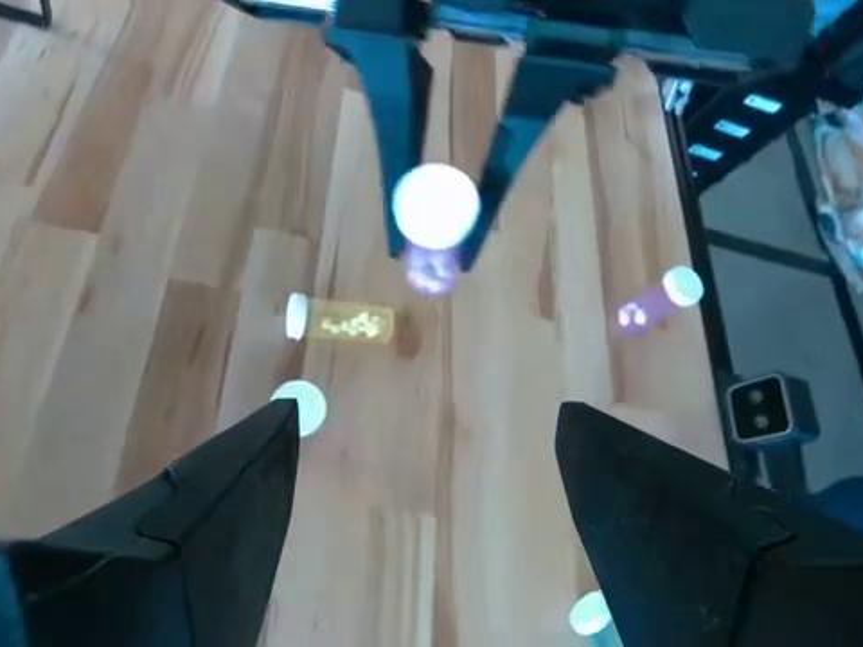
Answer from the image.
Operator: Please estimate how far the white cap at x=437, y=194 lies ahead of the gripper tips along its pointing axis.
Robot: 9 centimeters
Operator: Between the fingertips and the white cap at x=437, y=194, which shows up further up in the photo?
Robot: The white cap at x=437, y=194
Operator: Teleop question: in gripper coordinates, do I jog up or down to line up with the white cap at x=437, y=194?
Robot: Up
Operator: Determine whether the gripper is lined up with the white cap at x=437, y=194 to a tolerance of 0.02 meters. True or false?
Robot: False
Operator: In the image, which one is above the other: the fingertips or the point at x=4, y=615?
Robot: The fingertips
